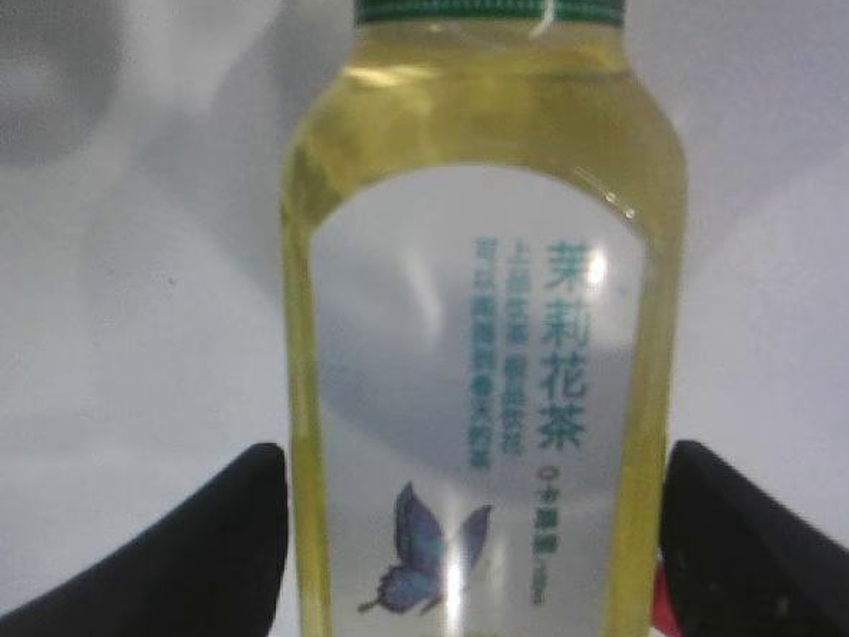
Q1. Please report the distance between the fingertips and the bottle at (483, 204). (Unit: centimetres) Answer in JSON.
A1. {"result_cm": 5.6}

